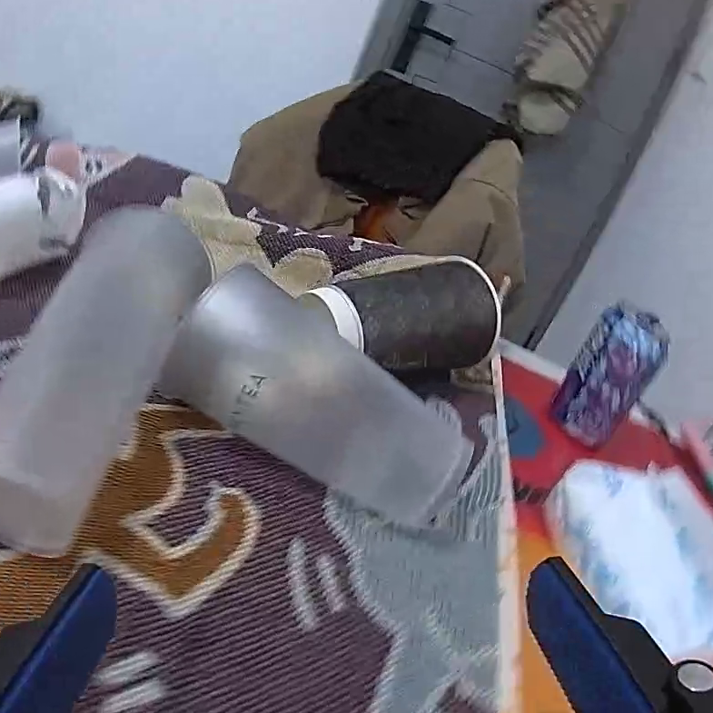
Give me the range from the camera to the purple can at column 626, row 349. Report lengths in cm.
About 38.0 cm.
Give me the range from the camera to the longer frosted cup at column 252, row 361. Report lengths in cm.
About 26.8 cm.
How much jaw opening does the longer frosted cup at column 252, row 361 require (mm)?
About 69 mm.
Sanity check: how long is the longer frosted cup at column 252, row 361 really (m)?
About 0.154 m.
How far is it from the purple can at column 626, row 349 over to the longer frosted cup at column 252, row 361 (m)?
About 0.290 m.
